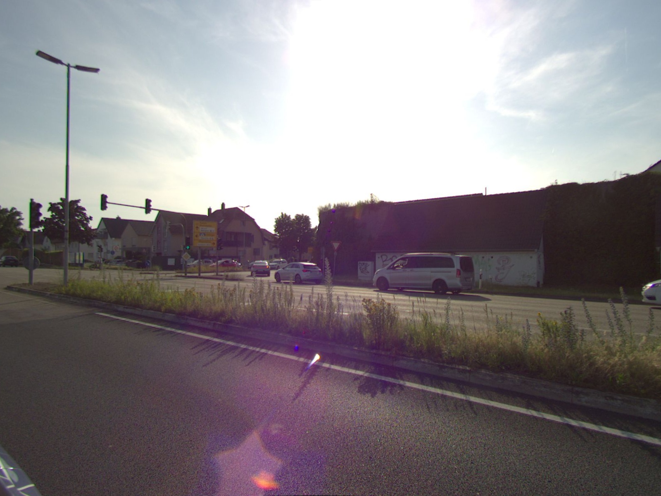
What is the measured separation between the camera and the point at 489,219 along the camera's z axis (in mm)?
29356

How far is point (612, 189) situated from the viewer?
25.9 metres

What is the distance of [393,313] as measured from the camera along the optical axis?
35.5 ft

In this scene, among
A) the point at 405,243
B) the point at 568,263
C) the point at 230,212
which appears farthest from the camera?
the point at 230,212

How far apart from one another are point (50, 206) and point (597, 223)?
7935 cm

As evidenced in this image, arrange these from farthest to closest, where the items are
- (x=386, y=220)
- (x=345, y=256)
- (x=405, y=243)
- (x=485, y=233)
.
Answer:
(x=345, y=256) > (x=386, y=220) > (x=405, y=243) > (x=485, y=233)

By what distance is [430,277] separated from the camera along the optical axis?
1959 cm

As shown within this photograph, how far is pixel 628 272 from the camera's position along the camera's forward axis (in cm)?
2484

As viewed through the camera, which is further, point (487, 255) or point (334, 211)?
point (334, 211)

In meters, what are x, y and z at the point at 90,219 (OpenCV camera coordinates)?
(-43.85, -5.05, 74.19)

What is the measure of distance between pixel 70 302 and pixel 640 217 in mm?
29205

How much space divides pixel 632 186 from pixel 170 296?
27.1 metres

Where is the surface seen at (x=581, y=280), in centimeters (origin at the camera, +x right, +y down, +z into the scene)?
(1558, 195, 2601)

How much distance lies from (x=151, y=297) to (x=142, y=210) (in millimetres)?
24536

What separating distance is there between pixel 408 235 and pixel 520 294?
13.4 metres

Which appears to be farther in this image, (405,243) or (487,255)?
(405,243)

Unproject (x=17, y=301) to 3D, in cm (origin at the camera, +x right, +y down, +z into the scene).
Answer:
(-1034, 173, 1331)

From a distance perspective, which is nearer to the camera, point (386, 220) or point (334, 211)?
point (386, 220)

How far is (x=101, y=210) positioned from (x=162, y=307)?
24.2 metres

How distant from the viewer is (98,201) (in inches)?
1168

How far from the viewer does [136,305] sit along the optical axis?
10498mm

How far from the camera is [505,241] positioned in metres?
27.5

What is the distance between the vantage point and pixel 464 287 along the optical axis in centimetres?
1861
